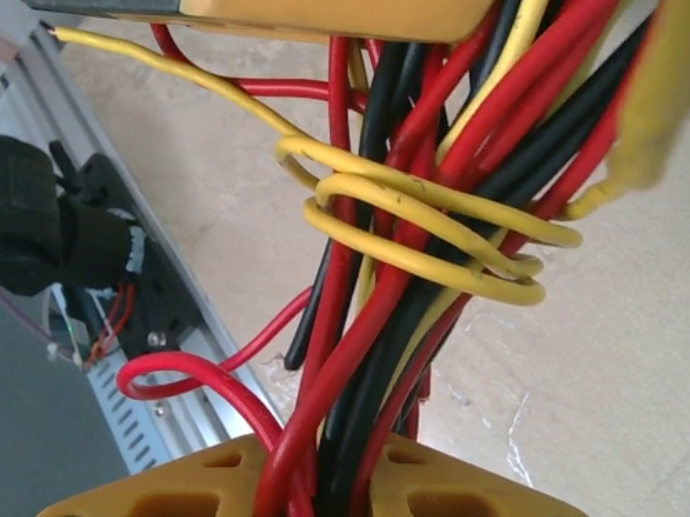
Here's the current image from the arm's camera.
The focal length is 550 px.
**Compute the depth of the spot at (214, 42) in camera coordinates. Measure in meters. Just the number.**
0.433

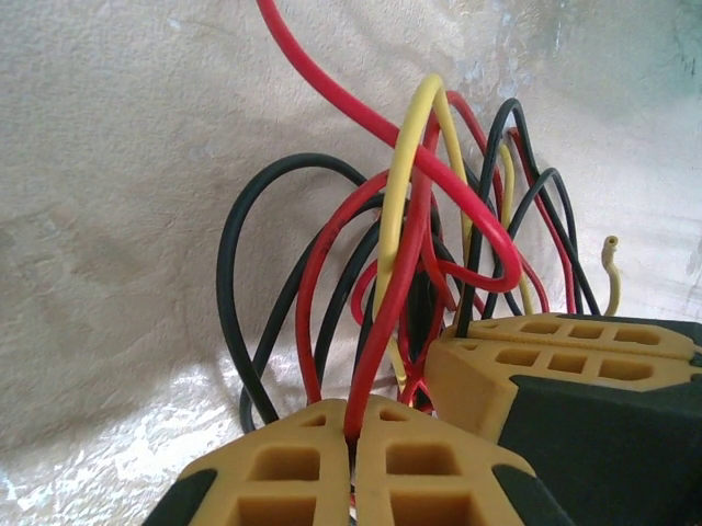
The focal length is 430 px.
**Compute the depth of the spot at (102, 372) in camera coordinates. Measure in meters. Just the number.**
0.088

